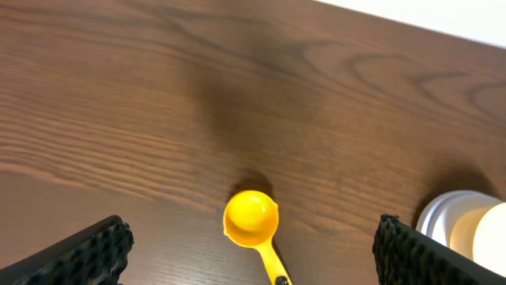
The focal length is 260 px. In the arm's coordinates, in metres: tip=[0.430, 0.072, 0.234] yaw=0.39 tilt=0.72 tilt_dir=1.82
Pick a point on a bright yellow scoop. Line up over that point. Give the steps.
Bright yellow scoop: pixel (250, 216)
Spot straight below the gripper: (230, 216)
Error right in the image ~ 0.024 m
Error up in the image ~ 0.000 m
Image right, in the arm's axes = (cos(yaw), sin(yaw)) = (cos(0.39), sin(0.39)) = (0.925, 0.380)
Image up, in the arm's axes = (-sin(yaw), cos(yaw)) = (-0.380, 0.925)
Move = error right * image right + error up * image up = 0.024 * (0.925, 0.380) + 0.000 * (-0.380, 0.925) = (0.022, 0.009) m
Target = tip + move = (0.430, 0.072) + (0.022, 0.009) = (0.452, 0.081) m
Length of the move = sqrt(0.022**2 + 0.009**2) = 0.024 m
Lined up to begin with (within 0.02 m)? 0.024 >= 0.02, so no
